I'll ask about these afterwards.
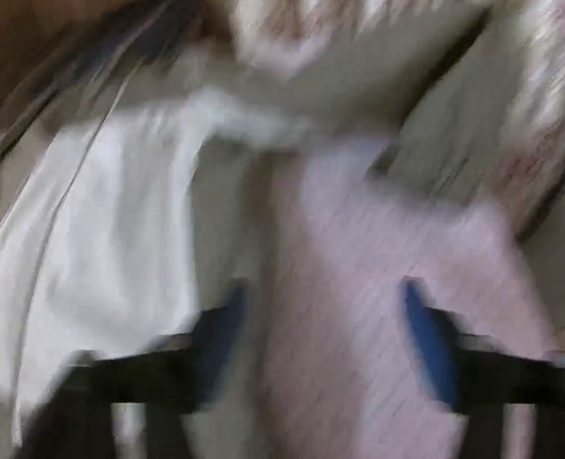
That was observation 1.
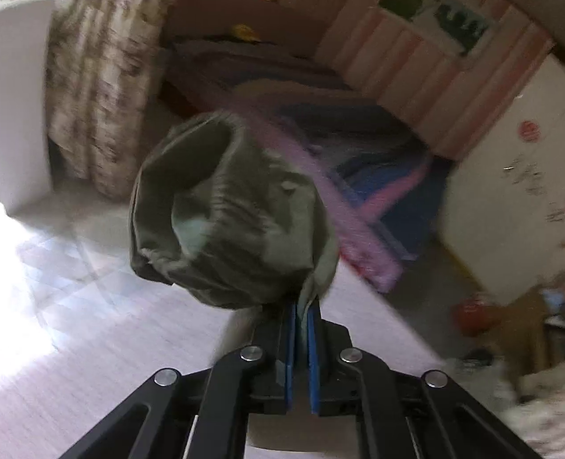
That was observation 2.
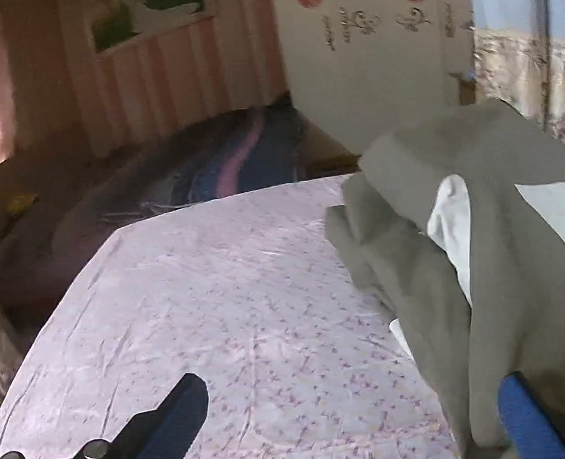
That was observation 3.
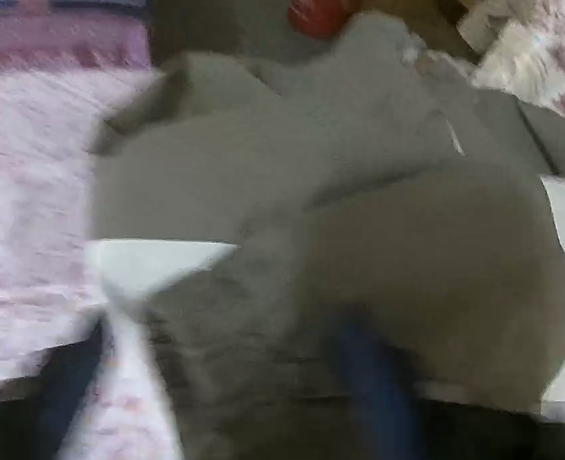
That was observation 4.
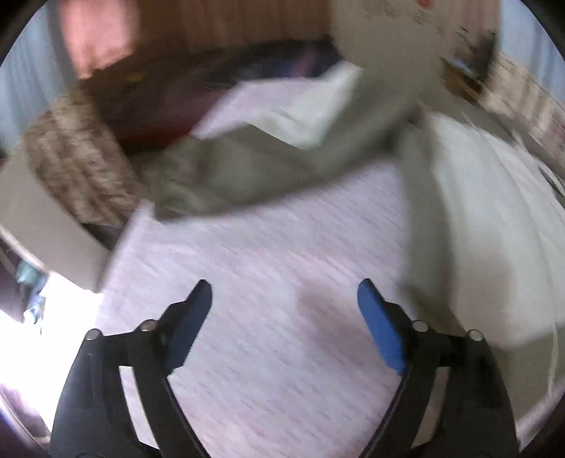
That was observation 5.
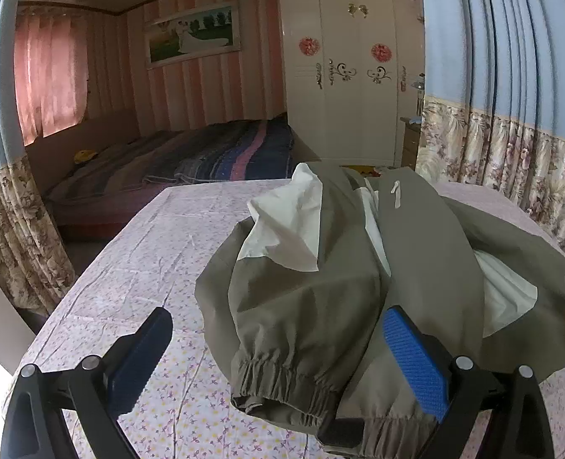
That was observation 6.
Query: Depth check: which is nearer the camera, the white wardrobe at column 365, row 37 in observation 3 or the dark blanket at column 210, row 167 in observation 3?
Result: The dark blanket sits closer.
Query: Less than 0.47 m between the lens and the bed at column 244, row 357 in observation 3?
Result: yep
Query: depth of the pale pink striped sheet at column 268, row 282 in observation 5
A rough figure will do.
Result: 0.18 m.
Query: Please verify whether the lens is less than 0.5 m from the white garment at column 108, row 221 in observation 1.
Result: yep
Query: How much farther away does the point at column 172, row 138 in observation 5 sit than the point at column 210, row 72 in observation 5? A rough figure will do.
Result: Around 0.21 m deeper.
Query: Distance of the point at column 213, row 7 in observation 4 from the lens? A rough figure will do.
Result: 1.77 m.
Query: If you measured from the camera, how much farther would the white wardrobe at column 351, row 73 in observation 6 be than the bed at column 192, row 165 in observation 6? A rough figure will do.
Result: About 0.78 m.
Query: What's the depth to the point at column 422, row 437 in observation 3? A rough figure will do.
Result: I'd say 0.18 m.
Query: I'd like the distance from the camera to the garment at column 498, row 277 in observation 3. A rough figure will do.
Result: Depth: 0.15 m.
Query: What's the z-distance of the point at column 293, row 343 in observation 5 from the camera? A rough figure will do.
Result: I'd say 0.15 m.
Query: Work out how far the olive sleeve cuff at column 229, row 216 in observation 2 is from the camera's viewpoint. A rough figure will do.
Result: Roughly 0.10 m.
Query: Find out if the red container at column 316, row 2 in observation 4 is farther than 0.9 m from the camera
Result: yep
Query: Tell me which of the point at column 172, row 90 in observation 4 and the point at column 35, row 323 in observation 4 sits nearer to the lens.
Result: The nearer one is the point at column 35, row 323 in observation 4.
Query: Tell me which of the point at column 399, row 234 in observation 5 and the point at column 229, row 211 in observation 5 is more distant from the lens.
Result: The more distant is the point at column 229, row 211 in observation 5.
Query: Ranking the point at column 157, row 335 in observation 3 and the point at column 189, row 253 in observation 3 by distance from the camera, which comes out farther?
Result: the point at column 189, row 253 in observation 3
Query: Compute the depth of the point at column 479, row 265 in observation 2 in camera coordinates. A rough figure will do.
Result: Somewhere near 2.11 m.
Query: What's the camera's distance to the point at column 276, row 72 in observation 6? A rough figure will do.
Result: Looks like 2.81 m.
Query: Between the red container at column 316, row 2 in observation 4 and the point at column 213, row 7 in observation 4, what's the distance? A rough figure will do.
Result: 0.50 m or so.
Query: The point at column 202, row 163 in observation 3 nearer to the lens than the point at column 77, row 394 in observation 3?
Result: nope
